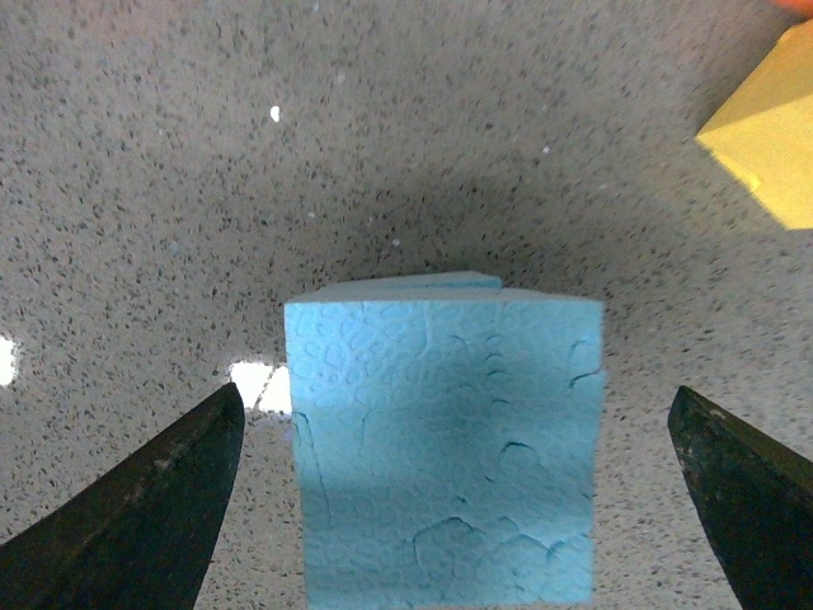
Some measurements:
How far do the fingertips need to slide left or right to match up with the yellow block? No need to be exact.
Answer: Right by 122 mm
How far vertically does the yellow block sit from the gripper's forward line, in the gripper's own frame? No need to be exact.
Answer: Up by 30 mm
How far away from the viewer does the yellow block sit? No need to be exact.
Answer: 188 mm
